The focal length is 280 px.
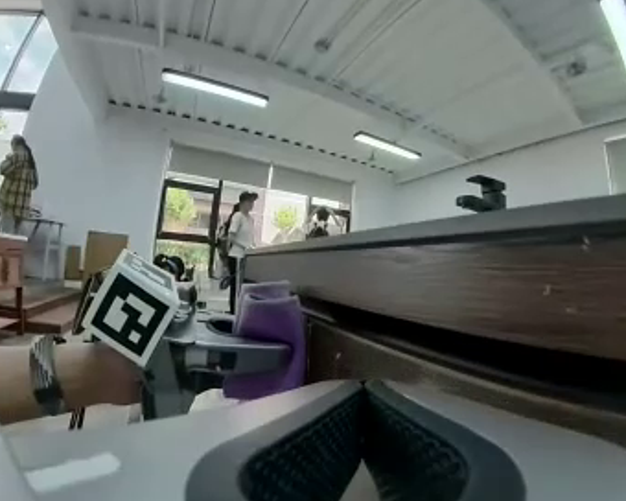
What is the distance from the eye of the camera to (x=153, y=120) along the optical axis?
4013 mm

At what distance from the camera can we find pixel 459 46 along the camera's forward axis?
2.05 metres

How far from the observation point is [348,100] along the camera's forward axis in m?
3.12

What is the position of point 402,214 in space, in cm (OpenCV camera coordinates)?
(177.6, -72.8, 535.3)

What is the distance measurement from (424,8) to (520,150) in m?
2.75

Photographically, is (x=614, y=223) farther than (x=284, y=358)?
No

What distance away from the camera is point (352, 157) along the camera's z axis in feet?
16.94

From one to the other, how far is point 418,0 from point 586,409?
271.7 centimetres

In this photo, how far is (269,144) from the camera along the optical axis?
4.71 meters

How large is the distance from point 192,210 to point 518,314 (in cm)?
490.8

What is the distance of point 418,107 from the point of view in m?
3.22

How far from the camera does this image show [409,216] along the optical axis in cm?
518.1

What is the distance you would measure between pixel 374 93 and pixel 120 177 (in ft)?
12.64

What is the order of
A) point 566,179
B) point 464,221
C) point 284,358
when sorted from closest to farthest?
1. point 464,221
2. point 284,358
3. point 566,179

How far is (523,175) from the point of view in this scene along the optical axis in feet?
10.70

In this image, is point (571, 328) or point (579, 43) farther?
point (579, 43)

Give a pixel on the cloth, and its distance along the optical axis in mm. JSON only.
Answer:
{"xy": [267, 332], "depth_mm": 279}

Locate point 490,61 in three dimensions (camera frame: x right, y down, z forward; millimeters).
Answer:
(1715, -1938, 2109)
